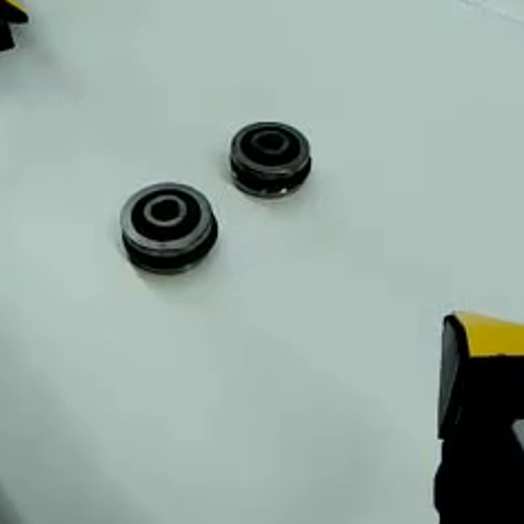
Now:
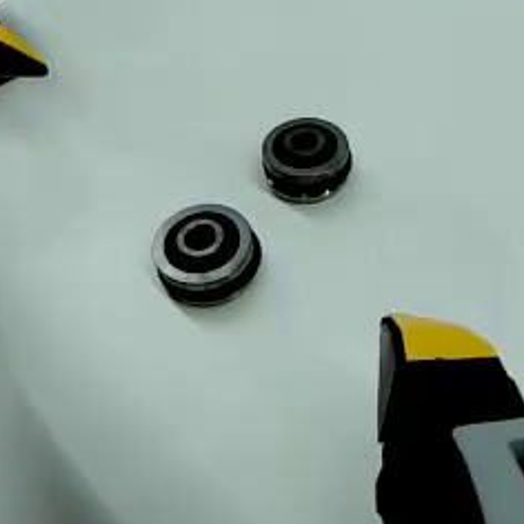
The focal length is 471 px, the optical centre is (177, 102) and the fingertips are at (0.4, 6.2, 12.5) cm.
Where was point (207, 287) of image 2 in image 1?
[165, 254]
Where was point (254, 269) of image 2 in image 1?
[209, 246]
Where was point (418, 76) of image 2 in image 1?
[385, 102]
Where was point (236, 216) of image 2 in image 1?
[199, 197]
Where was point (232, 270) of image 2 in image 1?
[190, 242]
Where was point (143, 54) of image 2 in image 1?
[131, 44]
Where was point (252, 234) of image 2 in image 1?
[211, 215]
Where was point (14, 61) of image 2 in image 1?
[0, 10]
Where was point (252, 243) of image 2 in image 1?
[210, 222]
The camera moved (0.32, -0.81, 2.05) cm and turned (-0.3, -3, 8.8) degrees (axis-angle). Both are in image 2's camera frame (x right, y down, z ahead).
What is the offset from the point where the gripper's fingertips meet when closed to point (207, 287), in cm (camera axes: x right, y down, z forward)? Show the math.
Same point in image 1: (165, 254)
Lens distortion: too large to triangulate
Depth by eye ≈ 16.8 cm
Right of the camera ≈ 1.1 cm
Down from the camera ≈ 7.0 cm
Offset = (right, down, depth) - fingertips = (1.1, 7.0, 16.8) - (0.4, 6.2, 12.5) = (0.7, 0.8, 4.3) cm
Between the fingers? no
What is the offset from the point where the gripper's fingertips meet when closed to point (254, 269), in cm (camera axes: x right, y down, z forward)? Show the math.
Same point in image 1: (209, 246)
Lens distortion: too large to triangulate
Depth by eye ≈ 17.8 cm
Right of the camera ≈ 3.1 cm
Down from the camera ≈ 6.7 cm
Offset = (right, down, depth) - fingertips = (3.1, 6.7, 17.8) - (0.4, 6.2, 12.5) = (2.7, 0.5, 5.3) cm
Between the fingers? no
